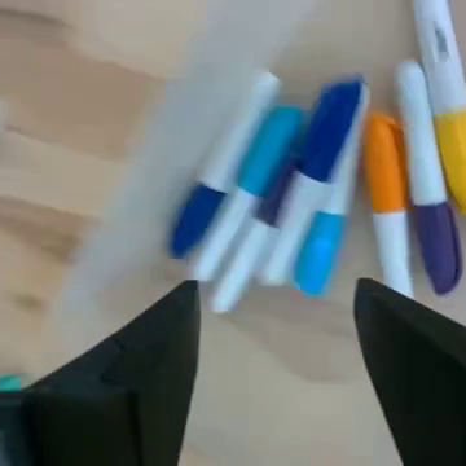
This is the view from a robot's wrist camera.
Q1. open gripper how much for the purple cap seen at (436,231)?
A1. 1.4 cm

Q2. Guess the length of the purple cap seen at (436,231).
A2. 3.5 cm

